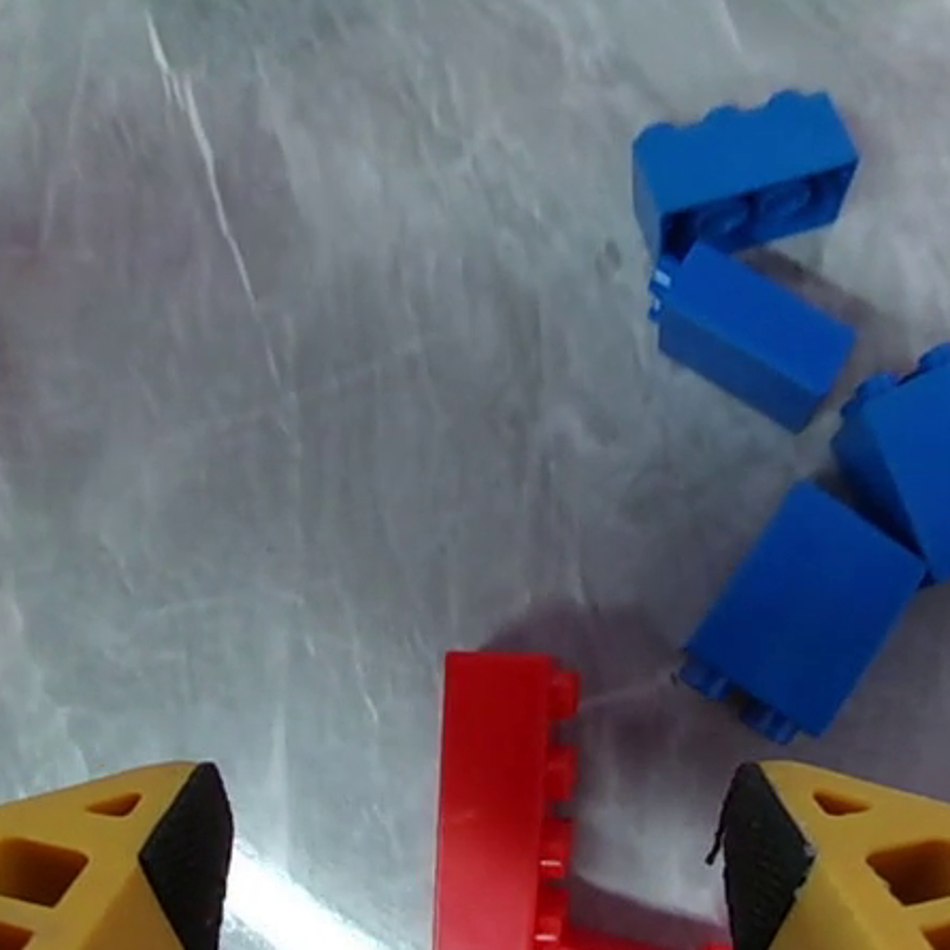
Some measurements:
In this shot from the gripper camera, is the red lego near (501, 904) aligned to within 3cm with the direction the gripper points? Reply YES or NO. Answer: NO
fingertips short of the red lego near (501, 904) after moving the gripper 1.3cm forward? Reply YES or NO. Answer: YES
